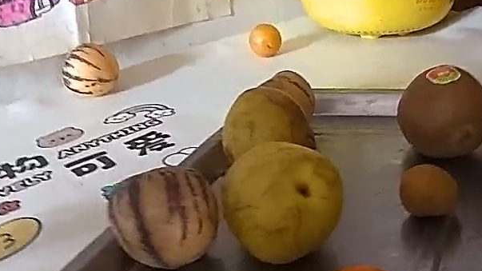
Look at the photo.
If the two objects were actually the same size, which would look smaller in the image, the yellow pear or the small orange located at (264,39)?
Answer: the small orange
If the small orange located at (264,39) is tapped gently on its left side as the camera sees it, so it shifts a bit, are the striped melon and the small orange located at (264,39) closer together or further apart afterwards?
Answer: further apart
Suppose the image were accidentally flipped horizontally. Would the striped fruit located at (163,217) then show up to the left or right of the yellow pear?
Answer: right
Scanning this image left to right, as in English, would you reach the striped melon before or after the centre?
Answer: before
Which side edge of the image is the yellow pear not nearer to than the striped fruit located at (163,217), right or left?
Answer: left
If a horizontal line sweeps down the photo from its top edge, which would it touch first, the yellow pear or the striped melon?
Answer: the striped melon
